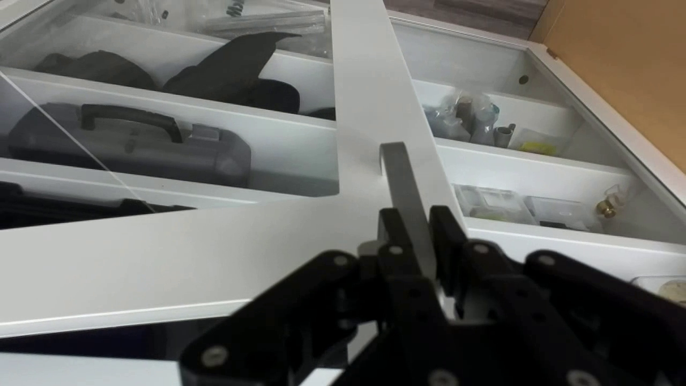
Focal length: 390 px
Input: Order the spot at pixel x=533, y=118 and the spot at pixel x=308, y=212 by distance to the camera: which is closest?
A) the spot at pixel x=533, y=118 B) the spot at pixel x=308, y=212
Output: B
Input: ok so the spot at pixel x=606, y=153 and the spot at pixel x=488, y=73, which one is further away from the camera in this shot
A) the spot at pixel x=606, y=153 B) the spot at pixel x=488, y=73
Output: B
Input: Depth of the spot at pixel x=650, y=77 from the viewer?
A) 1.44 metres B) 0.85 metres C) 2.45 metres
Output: B
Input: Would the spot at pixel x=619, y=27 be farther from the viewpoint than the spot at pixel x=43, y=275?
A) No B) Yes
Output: B
